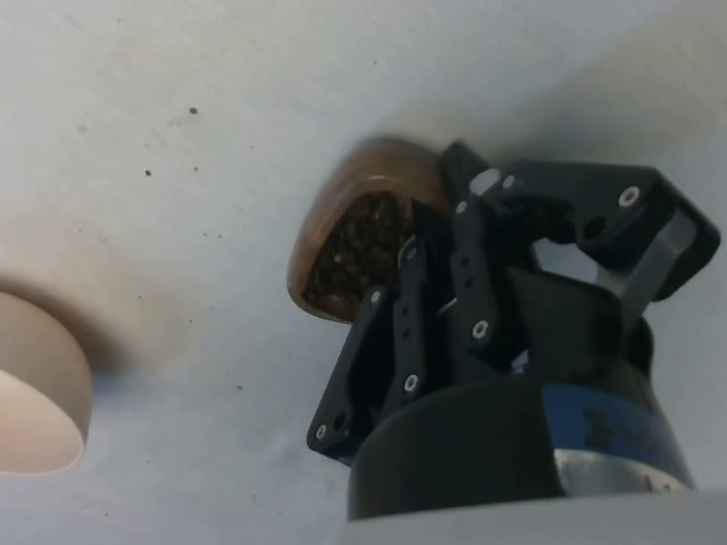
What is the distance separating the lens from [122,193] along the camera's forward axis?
0.288 metres

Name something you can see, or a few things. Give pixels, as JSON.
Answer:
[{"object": "brown cup", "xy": [361, 227]}]

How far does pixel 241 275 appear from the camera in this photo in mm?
318

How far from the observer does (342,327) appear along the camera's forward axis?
33.7 centimetres

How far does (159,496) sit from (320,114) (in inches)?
14.42

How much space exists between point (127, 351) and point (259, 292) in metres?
0.098

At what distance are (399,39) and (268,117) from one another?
5.7 centimetres

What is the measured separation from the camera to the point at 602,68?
0.222 m

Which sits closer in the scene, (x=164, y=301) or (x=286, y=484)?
(x=164, y=301)

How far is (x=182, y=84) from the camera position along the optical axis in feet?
0.804

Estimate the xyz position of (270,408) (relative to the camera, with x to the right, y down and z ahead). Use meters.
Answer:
(-0.055, 0.072, 0.402)

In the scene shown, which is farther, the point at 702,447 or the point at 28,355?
the point at 702,447

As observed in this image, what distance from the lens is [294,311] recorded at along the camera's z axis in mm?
333

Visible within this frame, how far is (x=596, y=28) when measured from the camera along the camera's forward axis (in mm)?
212

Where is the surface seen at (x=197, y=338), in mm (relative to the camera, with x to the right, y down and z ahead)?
(-87, 28, 359)

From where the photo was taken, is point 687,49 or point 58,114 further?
point 58,114

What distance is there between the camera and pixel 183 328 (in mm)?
354
